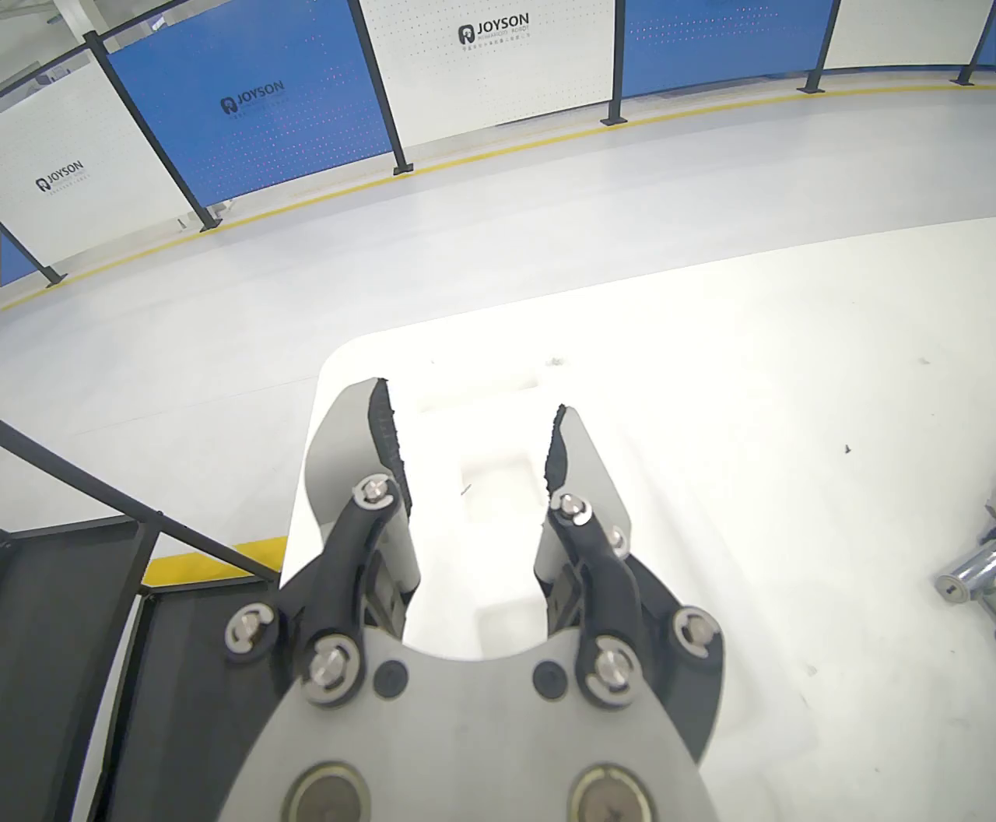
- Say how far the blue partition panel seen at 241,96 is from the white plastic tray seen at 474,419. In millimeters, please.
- 2915 mm
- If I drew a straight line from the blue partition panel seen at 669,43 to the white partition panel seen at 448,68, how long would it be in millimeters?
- 1328 mm
